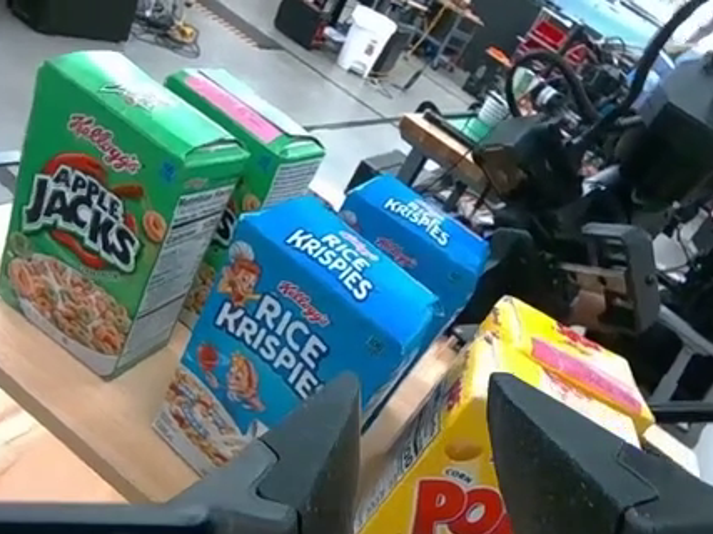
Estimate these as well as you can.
**Horizontal and vertical move so the jaws point at the green box seen at (132,166)? Tell me briefly.**
10.7 cm left and 3.5 cm up.

**Please report the distance between the fingertips and the yellow box seen at (576,359). Answer in a sentence.**
It measures 12.9 cm.

**the depth at the green box seen at (132,166)? Tell me briefly.**
20.7 cm or so.

**Tell me how far the end effector's fingertips are from the blue box seen at (318,311). Tell me briefly.**
Approximately 8.7 cm.

